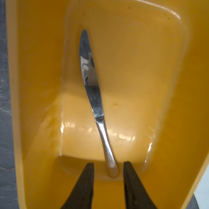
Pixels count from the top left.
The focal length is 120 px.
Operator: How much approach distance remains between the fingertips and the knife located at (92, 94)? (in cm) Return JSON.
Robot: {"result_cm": 7.0}
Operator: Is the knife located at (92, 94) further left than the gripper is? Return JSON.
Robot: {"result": true}
